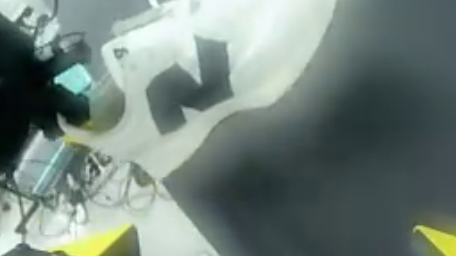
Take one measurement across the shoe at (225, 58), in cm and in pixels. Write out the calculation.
Real size ≈ 13.1 cm
Edge pixels: (148, 12), (283, 93)
Size in pixels = sqrt((283 - 148)^2 + (93 - 12)^2) = 157 px
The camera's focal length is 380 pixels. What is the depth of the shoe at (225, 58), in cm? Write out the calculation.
Depth = focal length * real size / size in pixels = 380 * 13.1 / 157 = 31.7 cm
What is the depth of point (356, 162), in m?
0.374
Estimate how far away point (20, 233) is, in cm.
191.6
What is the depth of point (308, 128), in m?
0.421
